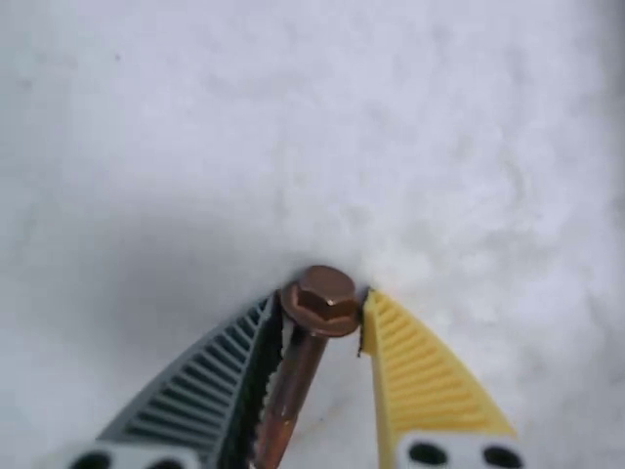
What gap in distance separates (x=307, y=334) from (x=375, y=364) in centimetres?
2.3

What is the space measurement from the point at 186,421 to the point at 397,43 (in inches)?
3.52

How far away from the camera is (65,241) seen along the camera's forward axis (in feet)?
0.38

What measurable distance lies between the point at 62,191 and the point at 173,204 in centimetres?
2.7

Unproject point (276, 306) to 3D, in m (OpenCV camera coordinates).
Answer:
(-0.010, 0.019, 0.117)

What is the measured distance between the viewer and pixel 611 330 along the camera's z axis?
0.422ft

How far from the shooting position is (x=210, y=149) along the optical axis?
10.7 cm

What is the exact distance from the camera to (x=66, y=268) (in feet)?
0.39

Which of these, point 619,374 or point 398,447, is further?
point 619,374

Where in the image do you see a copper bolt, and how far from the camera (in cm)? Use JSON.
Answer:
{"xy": [293, 381], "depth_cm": 12.2}

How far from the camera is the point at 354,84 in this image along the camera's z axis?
0.332ft

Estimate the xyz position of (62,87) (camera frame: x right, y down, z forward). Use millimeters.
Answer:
(-57, -34, 101)

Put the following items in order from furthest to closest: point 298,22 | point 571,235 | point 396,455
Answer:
point 571,235 > point 298,22 > point 396,455

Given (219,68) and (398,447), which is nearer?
(398,447)

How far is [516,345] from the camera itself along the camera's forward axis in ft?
0.42

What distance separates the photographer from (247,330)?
11.0 cm

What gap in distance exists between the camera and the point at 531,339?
12.9cm

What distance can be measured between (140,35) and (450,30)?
0.224 feet
